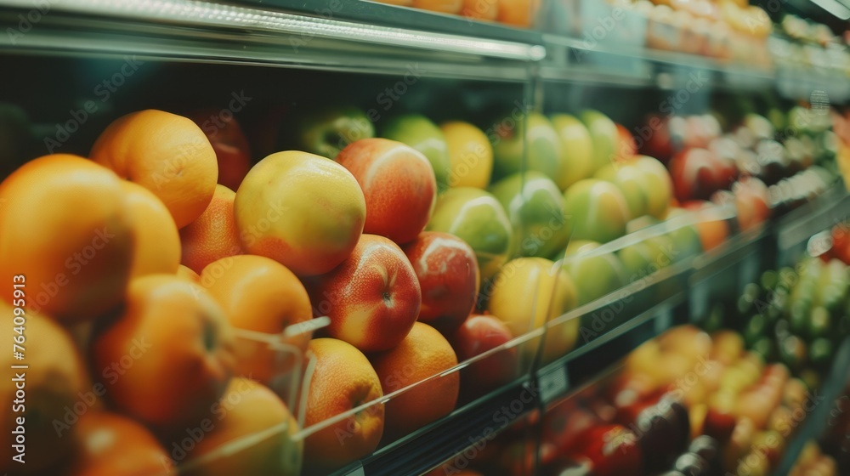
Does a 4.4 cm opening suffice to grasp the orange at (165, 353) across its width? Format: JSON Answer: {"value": false}
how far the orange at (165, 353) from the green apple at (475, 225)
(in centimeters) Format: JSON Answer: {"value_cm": 32.5}
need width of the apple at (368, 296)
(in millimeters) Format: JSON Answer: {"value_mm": 78}
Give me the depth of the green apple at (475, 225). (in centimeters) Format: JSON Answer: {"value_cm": 70.8}
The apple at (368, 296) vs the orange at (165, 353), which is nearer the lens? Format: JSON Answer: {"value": "orange"}
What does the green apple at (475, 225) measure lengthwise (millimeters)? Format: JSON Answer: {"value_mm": 76}
